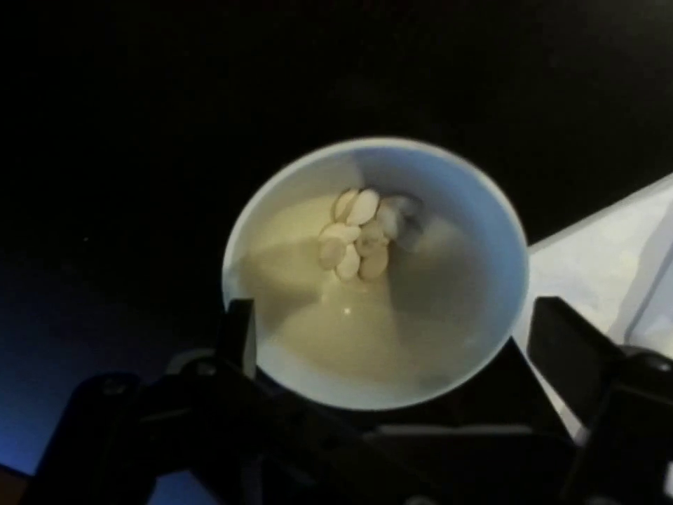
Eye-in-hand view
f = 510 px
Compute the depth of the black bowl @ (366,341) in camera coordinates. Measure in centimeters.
24.1 centimetres
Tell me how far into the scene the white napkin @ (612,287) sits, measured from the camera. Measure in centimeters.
25.9 centimetres
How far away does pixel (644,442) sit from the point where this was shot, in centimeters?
8.9 centimetres
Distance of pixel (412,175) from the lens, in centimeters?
21.1 centimetres
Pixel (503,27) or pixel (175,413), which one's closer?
pixel (175,413)
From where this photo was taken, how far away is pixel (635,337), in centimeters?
26.6 centimetres
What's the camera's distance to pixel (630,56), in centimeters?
22.6 centimetres
